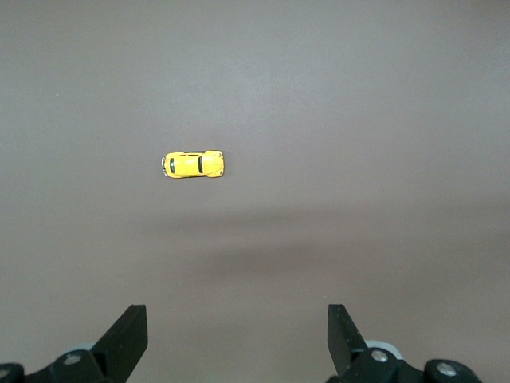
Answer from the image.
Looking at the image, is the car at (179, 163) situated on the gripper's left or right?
left
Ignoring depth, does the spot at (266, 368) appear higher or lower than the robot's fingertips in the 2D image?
lower
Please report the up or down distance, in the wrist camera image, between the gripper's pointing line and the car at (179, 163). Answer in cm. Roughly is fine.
8 up
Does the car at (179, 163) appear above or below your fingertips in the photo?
above
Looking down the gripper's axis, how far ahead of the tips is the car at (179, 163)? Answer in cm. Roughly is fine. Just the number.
38
